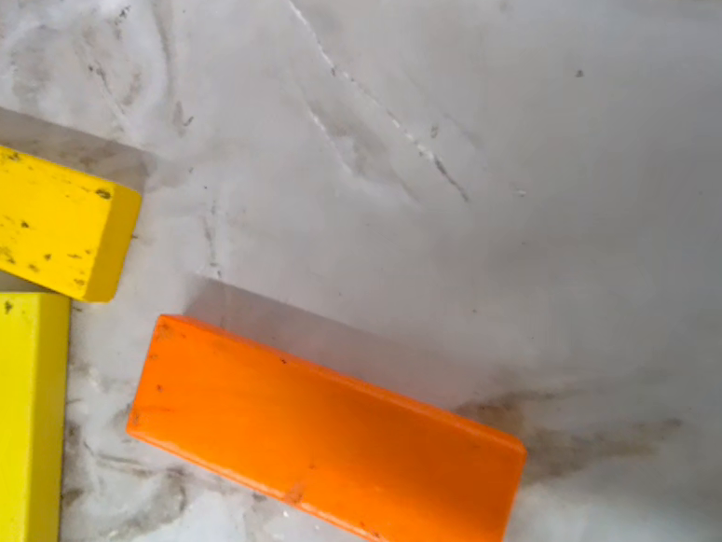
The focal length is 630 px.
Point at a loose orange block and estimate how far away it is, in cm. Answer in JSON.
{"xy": [326, 445], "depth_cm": 14.1}
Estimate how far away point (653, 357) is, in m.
0.14
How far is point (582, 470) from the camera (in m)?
0.14
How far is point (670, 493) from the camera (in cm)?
13.5
